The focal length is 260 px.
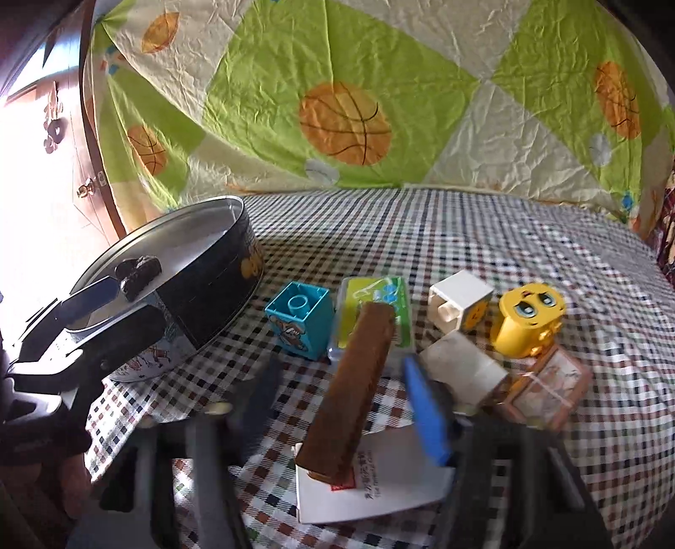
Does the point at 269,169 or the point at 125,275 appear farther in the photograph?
the point at 269,169

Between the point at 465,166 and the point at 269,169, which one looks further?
the point at 269,169

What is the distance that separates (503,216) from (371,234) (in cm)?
20.2

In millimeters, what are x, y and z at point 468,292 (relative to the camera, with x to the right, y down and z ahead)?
(88, 1, 163)

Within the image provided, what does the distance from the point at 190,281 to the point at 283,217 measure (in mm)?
259

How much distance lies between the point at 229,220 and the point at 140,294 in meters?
0.164

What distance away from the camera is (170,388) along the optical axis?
0.527ft

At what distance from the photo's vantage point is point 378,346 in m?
0.117

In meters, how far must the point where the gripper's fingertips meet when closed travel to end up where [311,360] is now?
0.051

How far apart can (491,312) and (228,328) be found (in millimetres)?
221

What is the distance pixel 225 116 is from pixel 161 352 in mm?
463

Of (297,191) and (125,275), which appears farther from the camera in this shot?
(297,191)

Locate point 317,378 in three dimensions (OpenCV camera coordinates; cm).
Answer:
(-1.5, 5.6, 16.1)

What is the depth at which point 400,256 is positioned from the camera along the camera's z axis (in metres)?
0.267

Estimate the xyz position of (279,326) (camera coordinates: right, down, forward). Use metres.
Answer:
(-0.040, 0.023, 0.164)

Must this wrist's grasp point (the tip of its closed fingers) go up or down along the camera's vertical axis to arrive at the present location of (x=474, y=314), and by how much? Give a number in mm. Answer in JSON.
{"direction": "up", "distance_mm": 20}

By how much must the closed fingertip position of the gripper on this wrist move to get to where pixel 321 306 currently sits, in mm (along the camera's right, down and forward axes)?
(-13, -27, 32)

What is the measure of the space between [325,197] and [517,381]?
410 mm

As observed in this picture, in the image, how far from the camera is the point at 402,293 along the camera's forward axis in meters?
0.180

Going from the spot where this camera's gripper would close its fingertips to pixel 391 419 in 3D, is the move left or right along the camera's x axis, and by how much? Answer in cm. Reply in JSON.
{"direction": "right", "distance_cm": 2.8}

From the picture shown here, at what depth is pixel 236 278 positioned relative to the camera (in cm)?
21.4

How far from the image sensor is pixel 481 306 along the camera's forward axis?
6.43 inches

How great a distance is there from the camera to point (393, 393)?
0.479 feet

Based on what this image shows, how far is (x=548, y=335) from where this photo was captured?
0.129 metres

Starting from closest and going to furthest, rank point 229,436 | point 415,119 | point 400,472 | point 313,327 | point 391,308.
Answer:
point 229,436, point 400,472, point 391,308, point 313,327, point 415,119

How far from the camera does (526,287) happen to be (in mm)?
157

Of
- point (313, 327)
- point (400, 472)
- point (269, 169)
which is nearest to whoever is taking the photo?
point (400, 472)
